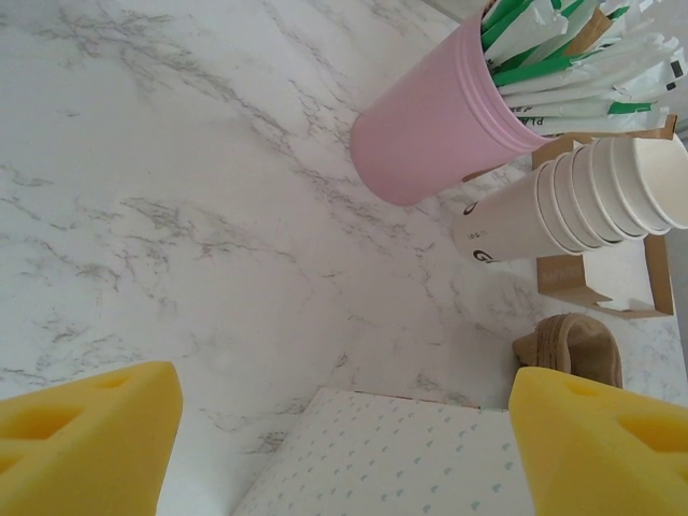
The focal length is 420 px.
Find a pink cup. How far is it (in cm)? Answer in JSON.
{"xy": [443, 126], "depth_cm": 31.0}
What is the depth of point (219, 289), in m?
0.31
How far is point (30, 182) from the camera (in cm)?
25.9
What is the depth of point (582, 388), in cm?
8.0
